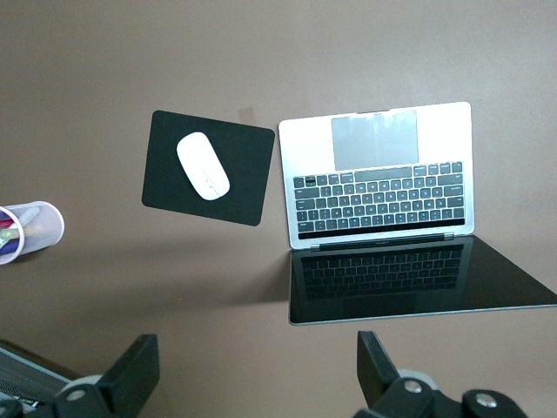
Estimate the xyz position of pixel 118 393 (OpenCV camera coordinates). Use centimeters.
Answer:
(-5.6, 6.2, 11.4)

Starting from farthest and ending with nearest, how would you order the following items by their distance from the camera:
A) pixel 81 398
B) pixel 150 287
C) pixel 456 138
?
pixel 150 287
pixel 456 138
pixel 81 398

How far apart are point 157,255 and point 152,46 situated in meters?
0.346

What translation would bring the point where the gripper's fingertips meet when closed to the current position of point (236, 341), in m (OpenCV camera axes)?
(-0.069, 0.166, 0.432)

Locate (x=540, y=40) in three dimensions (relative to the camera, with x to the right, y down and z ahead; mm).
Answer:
(396, -263, 512)

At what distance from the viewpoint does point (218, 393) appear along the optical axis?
60.9 centimetres

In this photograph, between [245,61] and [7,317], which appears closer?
[245,61]

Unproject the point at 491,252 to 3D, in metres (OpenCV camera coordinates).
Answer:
(0.303, 0.057, 0.482)

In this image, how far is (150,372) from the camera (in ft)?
0.465

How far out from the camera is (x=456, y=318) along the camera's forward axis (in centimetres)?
57.3

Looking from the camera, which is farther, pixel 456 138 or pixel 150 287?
pixel 150 287

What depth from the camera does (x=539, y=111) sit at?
20.64 inches

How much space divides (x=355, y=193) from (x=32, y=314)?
2.019 feet

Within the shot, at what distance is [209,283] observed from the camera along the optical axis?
1.920ft

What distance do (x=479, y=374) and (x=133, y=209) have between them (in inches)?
26.17

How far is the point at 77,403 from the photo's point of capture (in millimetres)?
99

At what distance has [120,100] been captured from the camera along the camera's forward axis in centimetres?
55.4

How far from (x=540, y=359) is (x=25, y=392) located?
89.0cm

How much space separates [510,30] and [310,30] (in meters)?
0.306

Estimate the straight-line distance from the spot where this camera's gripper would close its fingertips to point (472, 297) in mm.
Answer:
310

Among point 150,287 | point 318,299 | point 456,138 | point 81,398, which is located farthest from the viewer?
point 150,287

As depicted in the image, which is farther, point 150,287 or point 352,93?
point 150,287

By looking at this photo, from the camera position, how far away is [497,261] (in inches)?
17.87

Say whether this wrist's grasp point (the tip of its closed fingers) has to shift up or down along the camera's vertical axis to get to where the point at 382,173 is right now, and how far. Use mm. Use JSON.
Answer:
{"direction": "up", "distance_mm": 125}

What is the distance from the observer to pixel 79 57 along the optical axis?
21.61 inches

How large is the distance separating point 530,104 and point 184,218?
1.923ft

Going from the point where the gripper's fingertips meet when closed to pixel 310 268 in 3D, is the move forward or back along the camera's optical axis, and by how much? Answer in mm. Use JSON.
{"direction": "forward", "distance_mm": 333}
